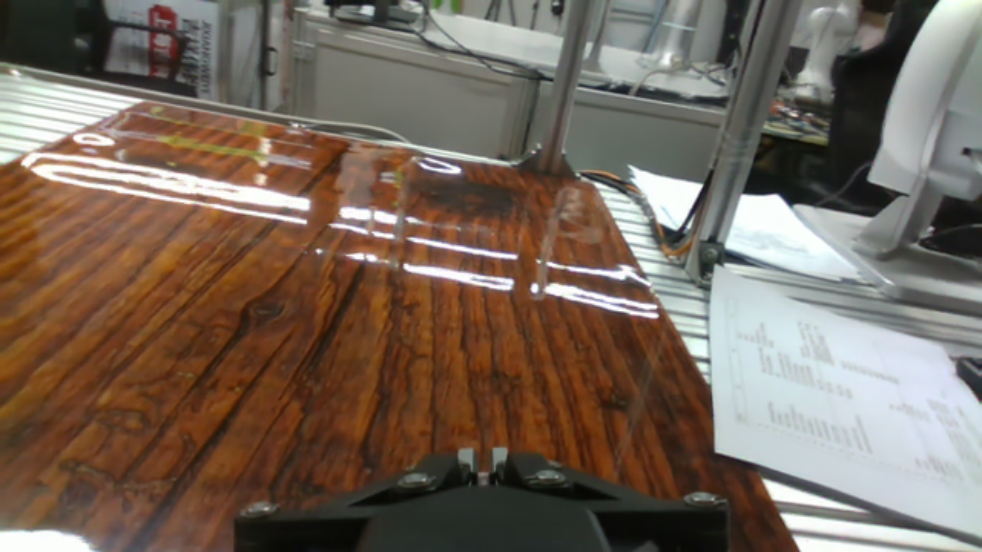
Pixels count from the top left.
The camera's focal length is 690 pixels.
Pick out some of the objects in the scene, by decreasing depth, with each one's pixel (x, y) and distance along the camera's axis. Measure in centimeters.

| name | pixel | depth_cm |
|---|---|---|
| black office chair | [864, 82] | 232.5 |
| metal post | [550, 160] | 96.9 |
| white printed paper | [766, 230] | 90.2 |
| metal post | [752, 98] | 65.6 |
| white printed paper | [886, 419] | 51.0 |

